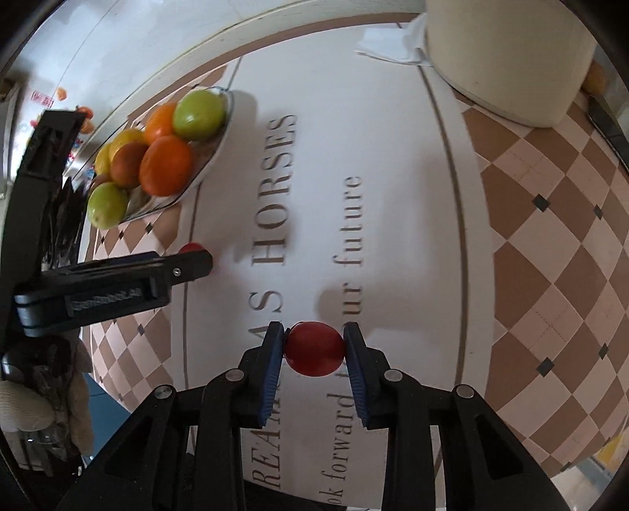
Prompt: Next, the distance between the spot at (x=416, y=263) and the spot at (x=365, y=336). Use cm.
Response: 5.7cm

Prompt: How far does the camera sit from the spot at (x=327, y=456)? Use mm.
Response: 142mm

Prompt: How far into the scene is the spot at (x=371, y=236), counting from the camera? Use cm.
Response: 15.6cm

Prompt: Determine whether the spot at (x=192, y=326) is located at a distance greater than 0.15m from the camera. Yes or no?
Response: yes

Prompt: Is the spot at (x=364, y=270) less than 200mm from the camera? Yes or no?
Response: yes

